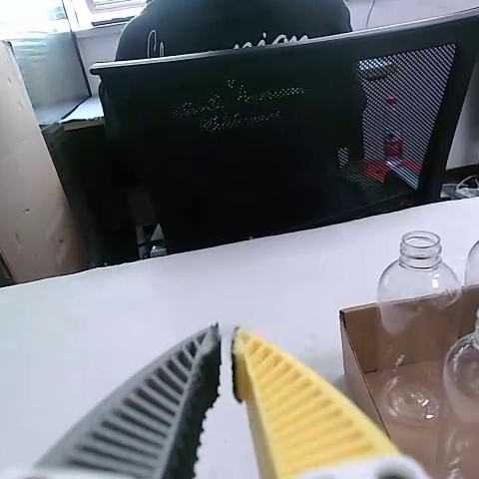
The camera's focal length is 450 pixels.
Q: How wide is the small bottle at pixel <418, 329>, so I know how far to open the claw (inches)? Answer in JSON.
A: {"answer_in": 1.7}
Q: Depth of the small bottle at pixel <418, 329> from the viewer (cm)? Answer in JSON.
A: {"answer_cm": 24.6}
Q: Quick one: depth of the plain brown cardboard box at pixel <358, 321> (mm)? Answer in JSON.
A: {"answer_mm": 290}
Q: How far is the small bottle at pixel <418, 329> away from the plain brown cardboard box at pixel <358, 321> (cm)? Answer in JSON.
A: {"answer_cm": 5.0}
